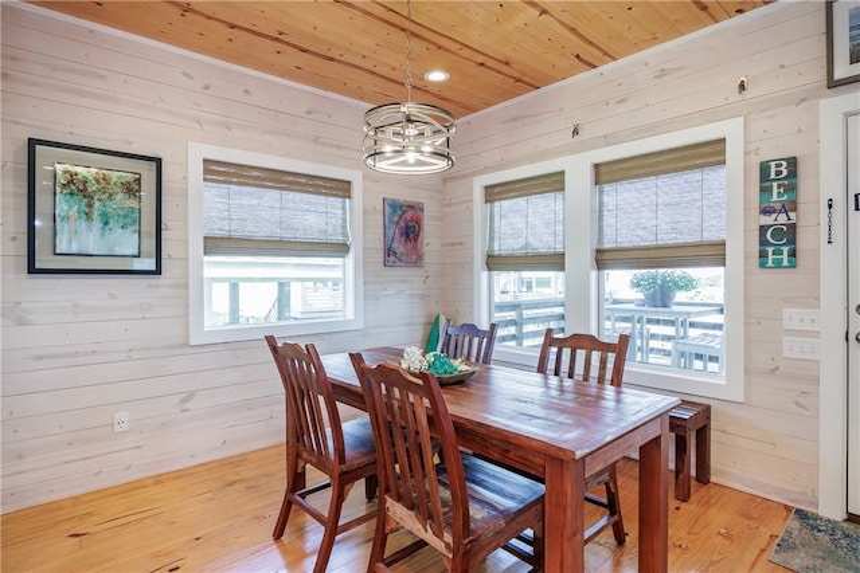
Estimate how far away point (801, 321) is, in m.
2.428
